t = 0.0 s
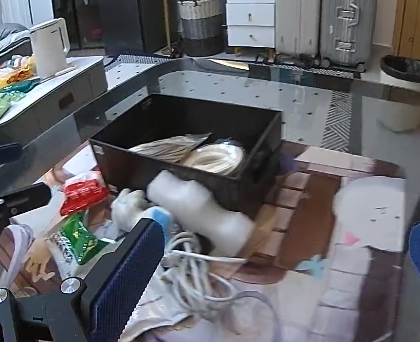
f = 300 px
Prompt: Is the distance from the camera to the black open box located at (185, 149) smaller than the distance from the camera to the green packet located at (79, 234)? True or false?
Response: False.

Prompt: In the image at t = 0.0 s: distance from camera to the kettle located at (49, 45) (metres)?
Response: Roughly 1.035 m.

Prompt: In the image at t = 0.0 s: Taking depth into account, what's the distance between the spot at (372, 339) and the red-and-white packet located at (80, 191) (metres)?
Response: Roughly 0.309 m.

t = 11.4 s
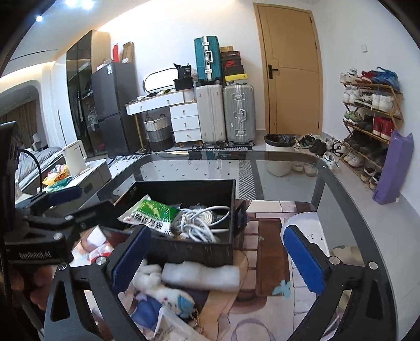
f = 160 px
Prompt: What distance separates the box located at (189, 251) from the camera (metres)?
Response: Roughly 0.154 m.

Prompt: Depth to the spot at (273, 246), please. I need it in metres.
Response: Roughly 0.211 m.

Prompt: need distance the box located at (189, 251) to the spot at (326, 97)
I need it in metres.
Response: Roughly 2.628 m.

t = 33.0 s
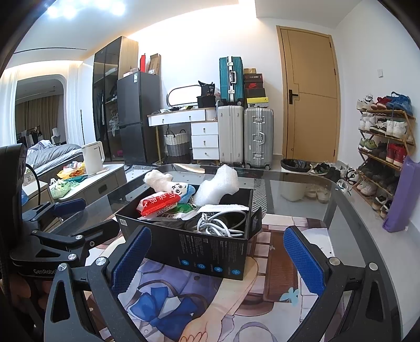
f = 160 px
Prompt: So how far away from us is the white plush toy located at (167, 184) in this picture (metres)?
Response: Roughly 0.252 m.

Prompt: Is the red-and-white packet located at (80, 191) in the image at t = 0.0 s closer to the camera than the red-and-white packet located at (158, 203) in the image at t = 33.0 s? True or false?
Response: False.

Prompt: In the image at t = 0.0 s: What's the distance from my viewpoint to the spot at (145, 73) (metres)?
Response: Roughly 0.680 m.

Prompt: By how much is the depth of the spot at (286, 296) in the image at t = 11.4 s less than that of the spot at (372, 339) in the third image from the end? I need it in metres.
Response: 0.030 m.

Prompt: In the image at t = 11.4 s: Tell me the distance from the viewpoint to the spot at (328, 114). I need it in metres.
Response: Roughly 1.813 m.

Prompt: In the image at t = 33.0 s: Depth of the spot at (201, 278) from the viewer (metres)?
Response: Roughly 0.181 m.

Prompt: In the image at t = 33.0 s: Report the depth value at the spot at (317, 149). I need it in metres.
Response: Roughly 2.094 m.

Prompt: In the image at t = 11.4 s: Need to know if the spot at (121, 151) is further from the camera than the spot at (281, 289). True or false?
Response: True.

